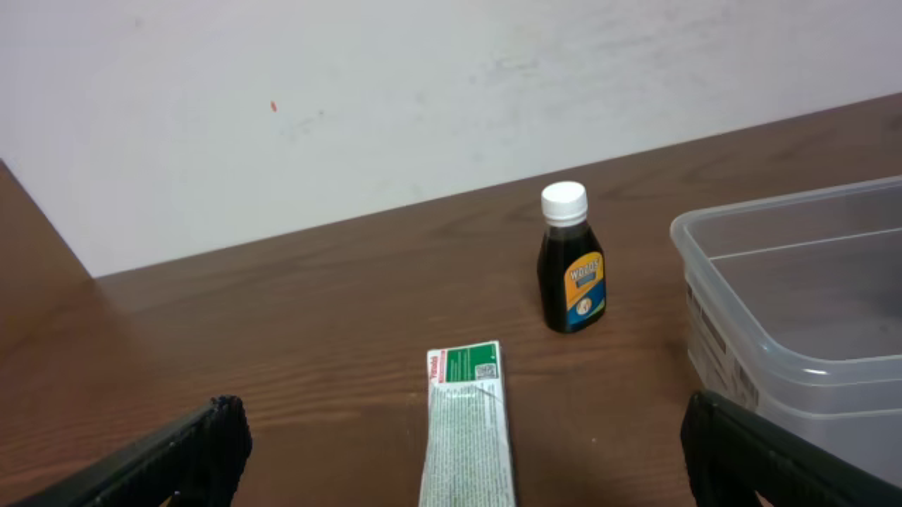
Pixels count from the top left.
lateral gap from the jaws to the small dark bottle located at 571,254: right 8.1 cm
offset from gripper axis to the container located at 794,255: right 20.9 cm, down 5.0 cm
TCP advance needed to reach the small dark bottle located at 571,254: 21.3 cm
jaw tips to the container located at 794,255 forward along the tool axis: 17.9 cm
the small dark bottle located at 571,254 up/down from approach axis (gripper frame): down 6.6 cm
